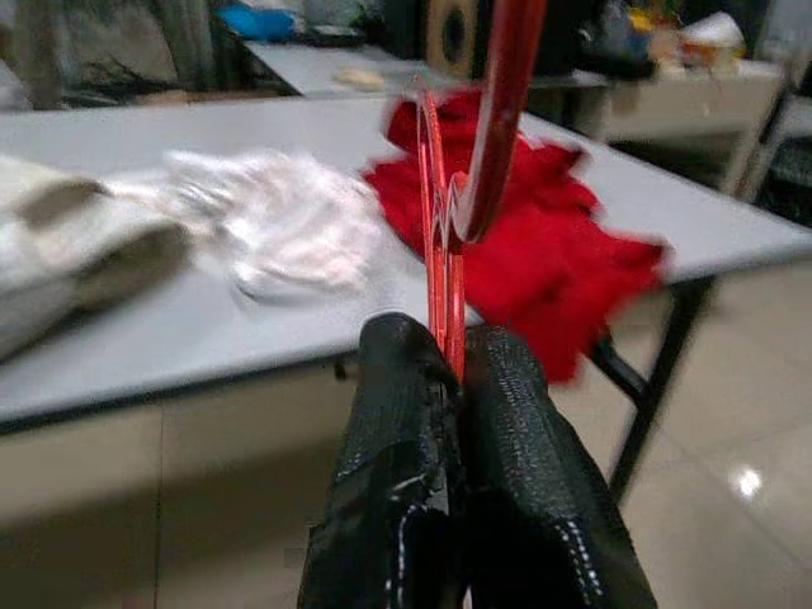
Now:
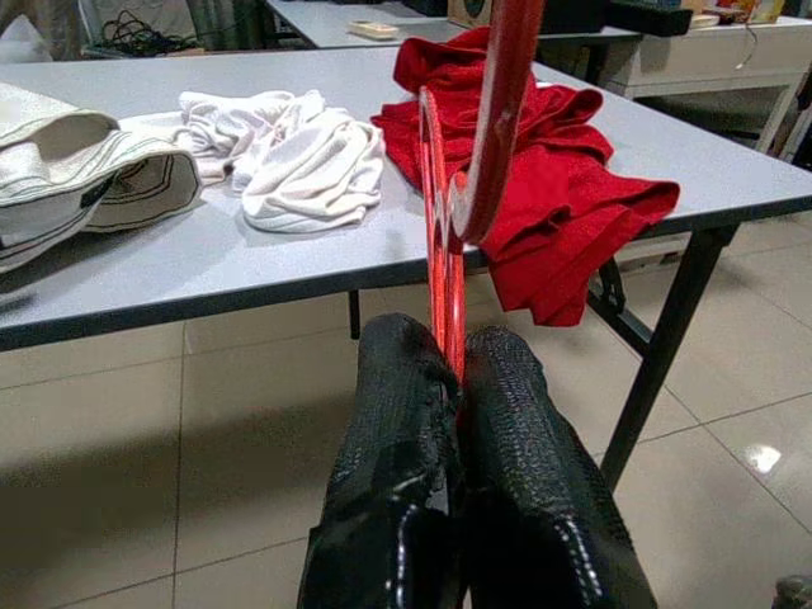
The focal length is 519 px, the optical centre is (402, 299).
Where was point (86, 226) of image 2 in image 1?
[77, 304]
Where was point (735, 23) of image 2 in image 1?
[698, 69]
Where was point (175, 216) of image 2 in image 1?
[166, 284]
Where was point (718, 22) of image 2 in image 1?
[682, 67]
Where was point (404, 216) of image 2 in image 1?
[404, 282]
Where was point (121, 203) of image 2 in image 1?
[111, 276]
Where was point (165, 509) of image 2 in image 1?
[143, 571]
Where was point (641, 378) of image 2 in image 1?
[633, 422]
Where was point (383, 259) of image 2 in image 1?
hidden
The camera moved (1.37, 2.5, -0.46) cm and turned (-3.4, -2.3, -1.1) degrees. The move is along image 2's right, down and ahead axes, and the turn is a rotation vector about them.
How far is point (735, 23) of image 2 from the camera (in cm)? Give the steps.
Same point in image 1: (698, 69)
Lens distortion: small
With the camera's turn undone = (698, 69) rotated by (3.4, 2.3, 1.1) degrees = (740, 31)
Parallax in y = 31 - 23 = 8 px, too small to triangulate
Estimated depth ≈ 121.2 cm
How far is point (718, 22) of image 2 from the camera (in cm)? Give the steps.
Same point in image 1: (682, 67)
Lens distortion: small
With the camera's turn undone = (682, 67) rotated by (3.4, 2.3, 1.1) degrees = (723, 29)
Parallax in y = 29 - 22 = 7 px, too small to triangulate
Estimated depth ≈ 121.1 cm
